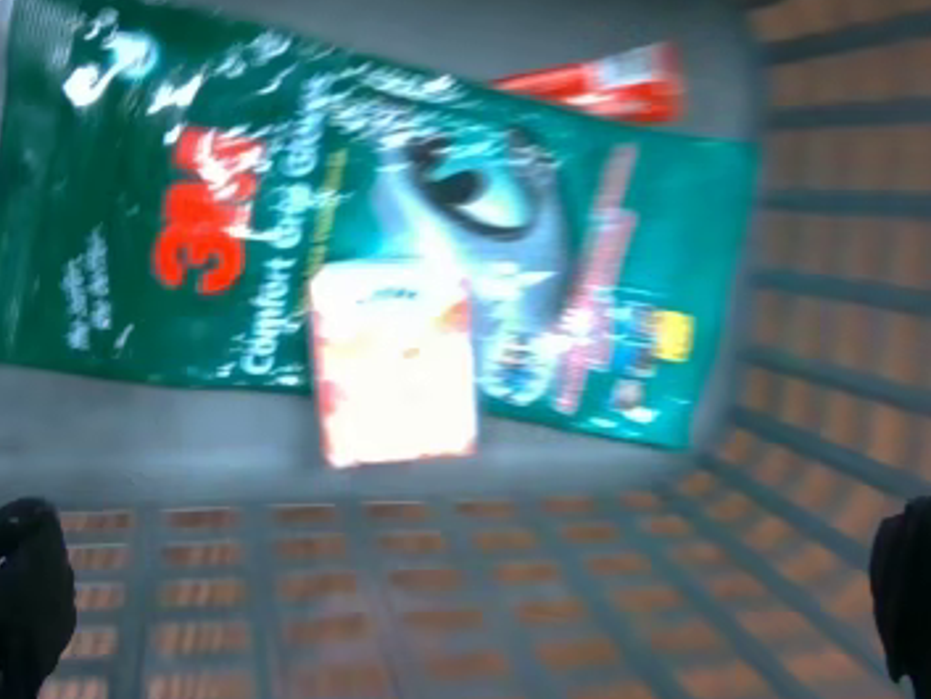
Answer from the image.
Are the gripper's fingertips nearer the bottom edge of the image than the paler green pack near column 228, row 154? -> Yes.
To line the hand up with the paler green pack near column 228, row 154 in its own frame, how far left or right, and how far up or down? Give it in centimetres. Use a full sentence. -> To center the paler green pack near column 228, row 154 on the tool axis, the gripper moves 9 cm left and 3 cm down.
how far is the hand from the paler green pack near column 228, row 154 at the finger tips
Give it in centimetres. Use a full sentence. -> From the fingertips, the distance to the paler green pack near column 228, row 154 comes to 24 cm.
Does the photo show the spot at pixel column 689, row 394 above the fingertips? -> Yes.
